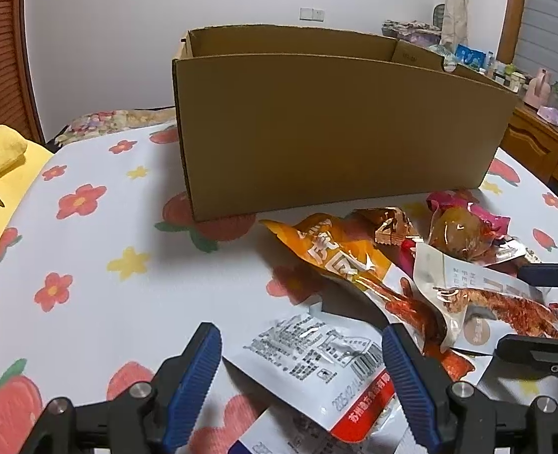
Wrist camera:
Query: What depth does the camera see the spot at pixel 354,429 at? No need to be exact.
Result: 0.09 m
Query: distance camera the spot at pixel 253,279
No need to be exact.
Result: 0.19 m
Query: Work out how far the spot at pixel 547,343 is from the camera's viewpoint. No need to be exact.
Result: 0.10 m
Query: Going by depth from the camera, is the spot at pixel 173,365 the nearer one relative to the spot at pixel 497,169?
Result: Yes
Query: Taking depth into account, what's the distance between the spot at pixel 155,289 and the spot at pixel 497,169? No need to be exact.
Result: 0.43 m
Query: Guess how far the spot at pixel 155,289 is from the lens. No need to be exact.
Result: 0.18 m
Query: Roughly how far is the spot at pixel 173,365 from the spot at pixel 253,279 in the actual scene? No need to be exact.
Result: 0.11 m
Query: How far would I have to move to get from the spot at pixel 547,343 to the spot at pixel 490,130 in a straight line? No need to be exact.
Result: 0.21 m
